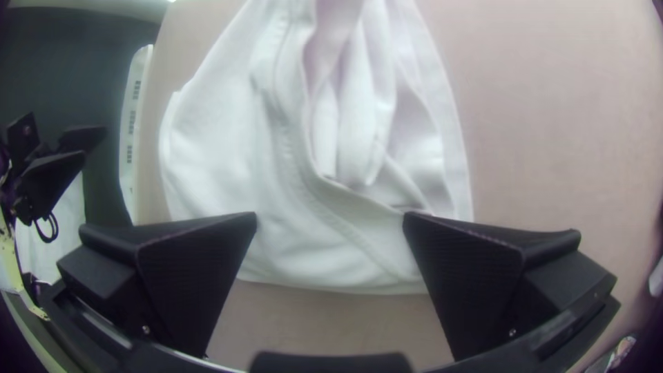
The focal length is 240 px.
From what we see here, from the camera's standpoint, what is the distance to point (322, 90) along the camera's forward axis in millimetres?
103

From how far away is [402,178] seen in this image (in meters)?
0.102

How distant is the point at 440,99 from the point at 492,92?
1.16 inches

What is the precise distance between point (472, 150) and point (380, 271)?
7.7 cm

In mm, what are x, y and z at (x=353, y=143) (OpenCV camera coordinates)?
(9, -6, 100)

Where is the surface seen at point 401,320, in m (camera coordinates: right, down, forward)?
(0.046, 0.107, 0.125)

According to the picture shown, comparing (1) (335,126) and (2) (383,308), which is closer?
(1) (335,126)

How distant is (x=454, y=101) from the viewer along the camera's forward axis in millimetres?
112

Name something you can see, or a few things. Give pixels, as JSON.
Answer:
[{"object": "collar", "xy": [303, 193]}]

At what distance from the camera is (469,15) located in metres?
0.101

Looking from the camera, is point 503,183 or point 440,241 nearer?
point 440,241

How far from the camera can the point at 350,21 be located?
10.6cm

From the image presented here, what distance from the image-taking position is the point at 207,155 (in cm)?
13.5

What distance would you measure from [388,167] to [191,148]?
0.124m

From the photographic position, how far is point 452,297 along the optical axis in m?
0.064

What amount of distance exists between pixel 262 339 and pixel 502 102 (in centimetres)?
31.5

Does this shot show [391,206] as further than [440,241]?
Yes

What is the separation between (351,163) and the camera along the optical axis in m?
0.100
